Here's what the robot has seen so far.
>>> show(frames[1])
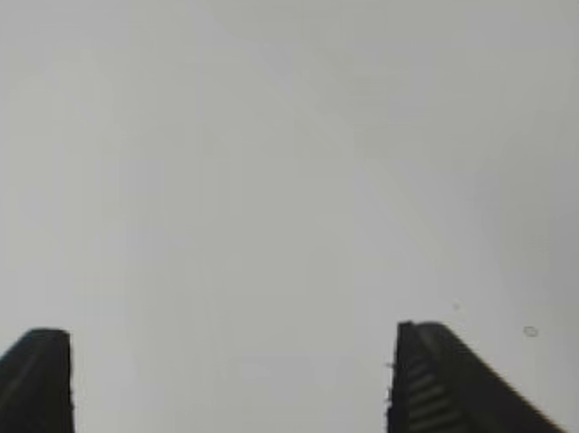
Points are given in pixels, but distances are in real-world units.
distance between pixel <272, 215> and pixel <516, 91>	16.1cm
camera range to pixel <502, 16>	51.4cm
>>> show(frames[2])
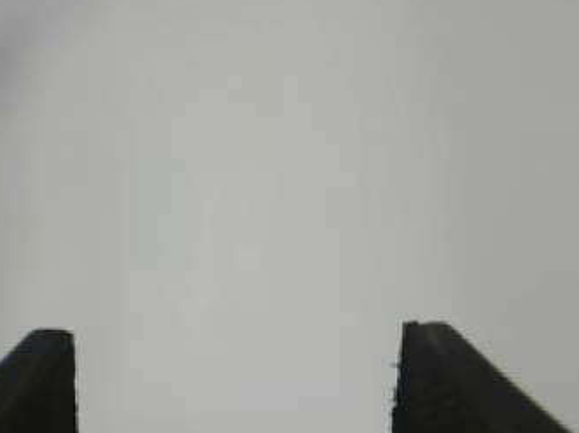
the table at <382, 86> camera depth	42.0cm
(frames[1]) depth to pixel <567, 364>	38.7cm
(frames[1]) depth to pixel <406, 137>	45.6cm
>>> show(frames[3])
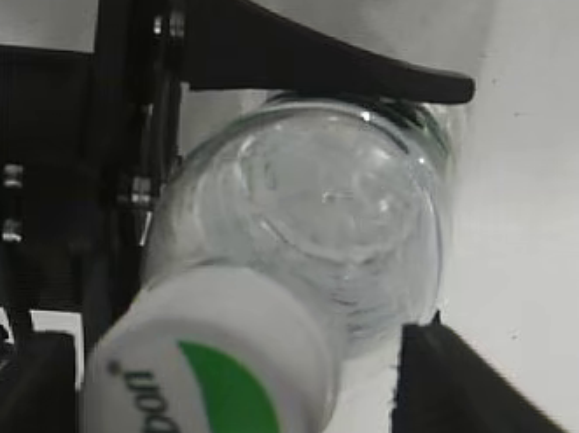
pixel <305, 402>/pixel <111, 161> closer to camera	pixel <305, 402>
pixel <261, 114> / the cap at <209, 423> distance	8.6cm
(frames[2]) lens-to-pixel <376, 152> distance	40.5cm
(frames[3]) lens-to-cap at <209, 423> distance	10.3cm
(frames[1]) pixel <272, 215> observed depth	42.1cm
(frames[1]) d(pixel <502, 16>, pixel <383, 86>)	9.5cm
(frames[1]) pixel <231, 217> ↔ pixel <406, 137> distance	10.6cm
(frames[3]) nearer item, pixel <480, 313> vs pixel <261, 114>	pixel <261, 114>
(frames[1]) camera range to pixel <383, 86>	47.6cm
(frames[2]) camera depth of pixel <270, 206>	40.4cm
